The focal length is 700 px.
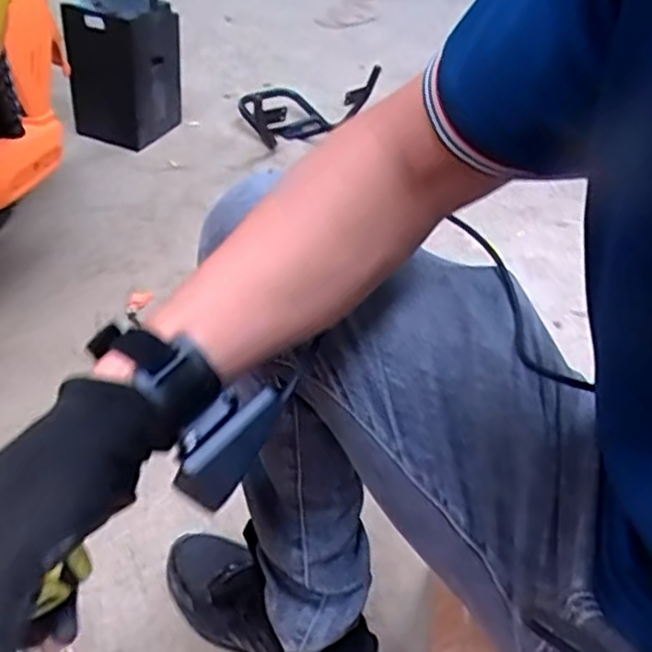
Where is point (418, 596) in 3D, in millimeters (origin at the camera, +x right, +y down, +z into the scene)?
(101, 296, 764)

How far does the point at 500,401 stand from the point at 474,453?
0.038m

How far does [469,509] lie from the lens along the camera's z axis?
452 millimetres

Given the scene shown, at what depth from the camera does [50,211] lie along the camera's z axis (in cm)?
125.6

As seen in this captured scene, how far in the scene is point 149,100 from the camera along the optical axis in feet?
4.615

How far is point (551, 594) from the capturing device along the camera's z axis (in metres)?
0.386

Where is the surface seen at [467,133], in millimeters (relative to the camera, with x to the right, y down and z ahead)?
(73, -99, 358)

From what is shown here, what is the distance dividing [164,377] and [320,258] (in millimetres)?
110

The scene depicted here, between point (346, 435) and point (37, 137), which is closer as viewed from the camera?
point (346, 435)

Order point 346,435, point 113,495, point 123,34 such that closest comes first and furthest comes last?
1. point 113,495
2. point 346,435
3. point 123,34

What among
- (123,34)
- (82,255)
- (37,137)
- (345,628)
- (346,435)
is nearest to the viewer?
(346,435)

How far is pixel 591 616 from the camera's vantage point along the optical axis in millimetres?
340

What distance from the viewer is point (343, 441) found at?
0.515 meters

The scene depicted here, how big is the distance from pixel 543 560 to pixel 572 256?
1.069 metres

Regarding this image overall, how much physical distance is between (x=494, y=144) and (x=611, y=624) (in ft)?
0.786

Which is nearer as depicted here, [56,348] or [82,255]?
[56,348]

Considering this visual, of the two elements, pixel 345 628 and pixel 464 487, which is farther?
pixel 345 628

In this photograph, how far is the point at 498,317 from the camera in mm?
491

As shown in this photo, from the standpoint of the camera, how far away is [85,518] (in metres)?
0.326

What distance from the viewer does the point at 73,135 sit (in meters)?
1.463

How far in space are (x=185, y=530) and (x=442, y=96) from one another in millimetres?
603

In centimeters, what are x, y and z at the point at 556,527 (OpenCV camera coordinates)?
(13.3, 11.6, 40.2)

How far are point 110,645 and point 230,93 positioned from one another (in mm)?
1346
